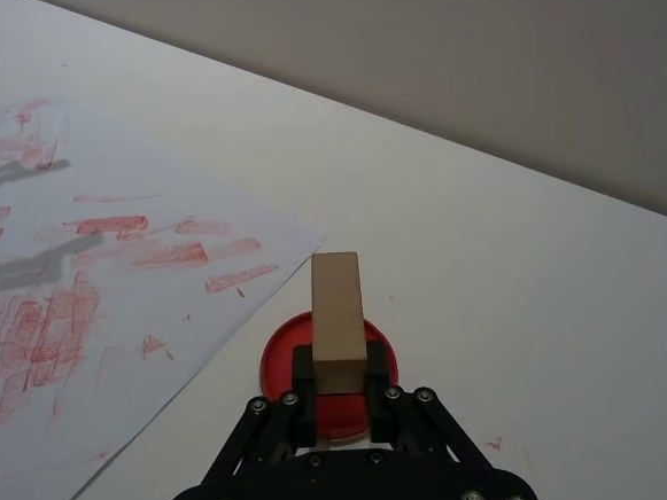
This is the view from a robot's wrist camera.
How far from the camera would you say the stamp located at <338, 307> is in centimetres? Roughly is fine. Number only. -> 16
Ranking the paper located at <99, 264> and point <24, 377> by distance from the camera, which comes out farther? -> paper located at <99, 264>
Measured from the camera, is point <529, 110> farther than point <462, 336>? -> yes
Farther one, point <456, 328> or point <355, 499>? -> point <456, 328>
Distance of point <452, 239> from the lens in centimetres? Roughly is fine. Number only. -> 29
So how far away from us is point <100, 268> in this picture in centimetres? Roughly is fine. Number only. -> 26
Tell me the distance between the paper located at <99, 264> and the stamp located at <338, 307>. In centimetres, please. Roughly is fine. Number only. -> 17
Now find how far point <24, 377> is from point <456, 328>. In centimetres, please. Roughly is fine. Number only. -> 22
